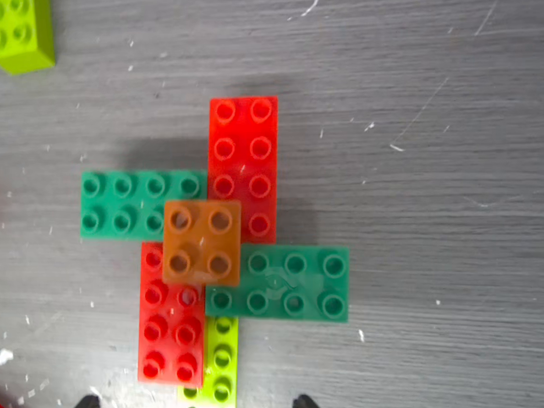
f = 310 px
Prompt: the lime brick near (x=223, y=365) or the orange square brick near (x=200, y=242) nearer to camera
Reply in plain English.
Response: Pretty sure it's the orange square brick.

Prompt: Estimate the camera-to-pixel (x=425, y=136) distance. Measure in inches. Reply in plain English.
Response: 7.5 inches from the camera.

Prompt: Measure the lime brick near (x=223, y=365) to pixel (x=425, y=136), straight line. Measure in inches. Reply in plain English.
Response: Somewhere around 6.1 inches.

